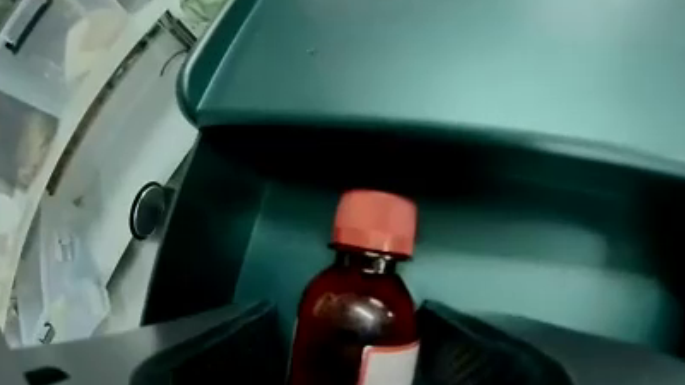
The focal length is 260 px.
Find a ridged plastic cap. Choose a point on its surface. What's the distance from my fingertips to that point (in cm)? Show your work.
Where the fingertips would meet: pixel (331, 296), depth ≈ 10.7 cm
Ridged plastic cap: pixel (372, 221), depth ≈ 8.8 cm
Ahead = object depth - fingertip depth = 8.8 - 10.7 = -1.9 cm
Right of the fingertips ≈ 1.5 cm
Down from the fingertips ≈ -3.7 cm
Straight-line distance = √(ahead² + right² + down²) = √((-1.9)² + 1.5² + (-3.7)²) = 4.4 cm
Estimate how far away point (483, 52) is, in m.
0.067
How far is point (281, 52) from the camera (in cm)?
8.9
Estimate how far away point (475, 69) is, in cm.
6.6
